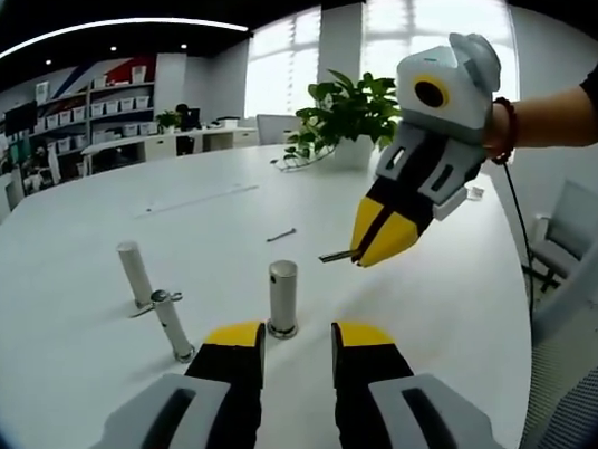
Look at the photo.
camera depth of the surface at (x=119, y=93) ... 335.0 cm
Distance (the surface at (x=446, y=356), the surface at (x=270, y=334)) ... 15.7 cm
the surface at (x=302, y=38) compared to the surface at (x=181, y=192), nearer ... the surface at (x=181, y=192)
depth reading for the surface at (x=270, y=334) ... 18.0 cm
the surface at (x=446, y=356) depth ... 15.3 cm
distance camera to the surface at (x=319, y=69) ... 270.0 cm
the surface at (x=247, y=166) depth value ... 74.6 cm
